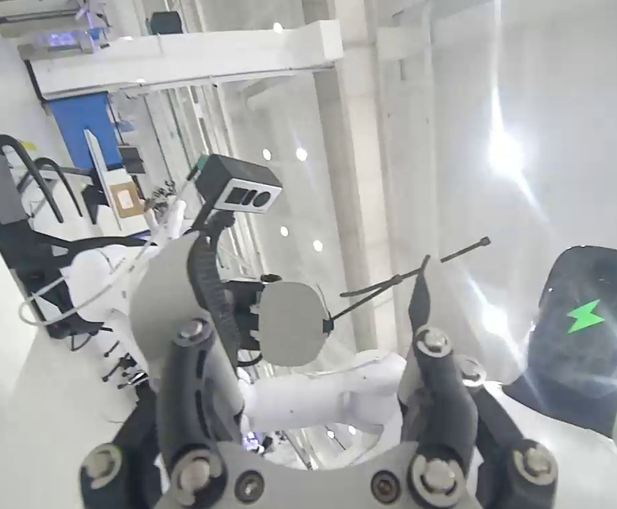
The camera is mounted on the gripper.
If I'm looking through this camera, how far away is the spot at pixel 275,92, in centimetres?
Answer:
523.2 cm.
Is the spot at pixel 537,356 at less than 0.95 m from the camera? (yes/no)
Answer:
Yes.
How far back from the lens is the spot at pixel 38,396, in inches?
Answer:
70.4 in.
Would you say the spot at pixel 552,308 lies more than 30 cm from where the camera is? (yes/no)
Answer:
Yes.
